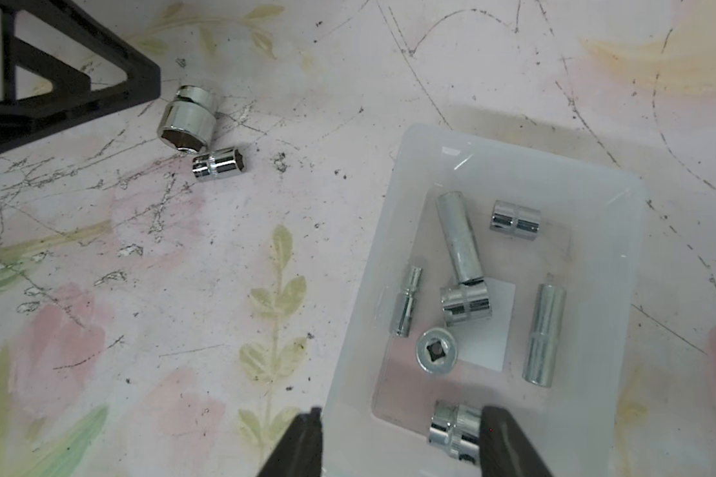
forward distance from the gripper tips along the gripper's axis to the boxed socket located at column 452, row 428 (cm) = 9
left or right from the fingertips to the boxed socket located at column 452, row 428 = right
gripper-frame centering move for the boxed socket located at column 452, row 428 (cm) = 3 to the right, then 12 down
